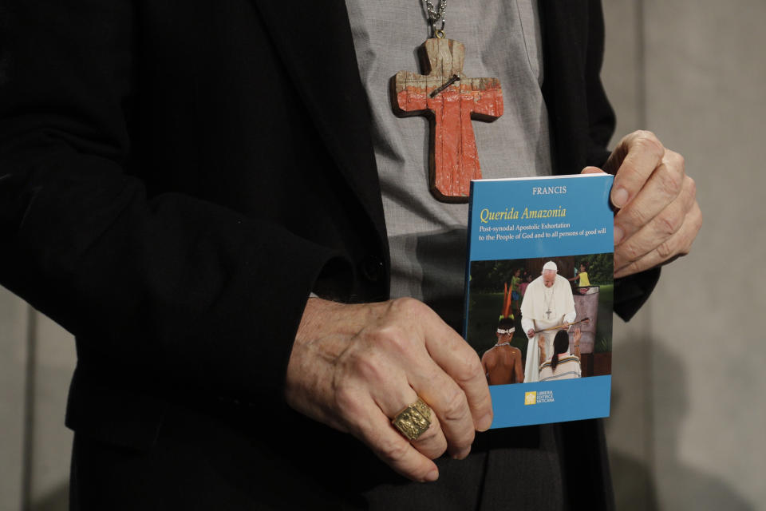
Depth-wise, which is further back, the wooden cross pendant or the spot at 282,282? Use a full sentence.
Between the wooden cross pendant and the spot at 282,282, the one lying at greater depth is the wooden cross pendant.
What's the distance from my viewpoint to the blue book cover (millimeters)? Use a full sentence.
The camera sees the blue book cover at a depth of 673 millimeters.
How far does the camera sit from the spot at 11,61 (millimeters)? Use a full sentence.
In this image, the depth of the spot at 11,61 is roughly 658 millimeters.
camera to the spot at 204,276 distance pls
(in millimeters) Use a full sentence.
Along the camera's viewing axis, the spot at 204,276 is 629 millimeters out.
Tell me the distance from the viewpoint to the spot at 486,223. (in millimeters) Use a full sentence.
The spot at 486,223 appears at a camera distance of 644 millimeters.
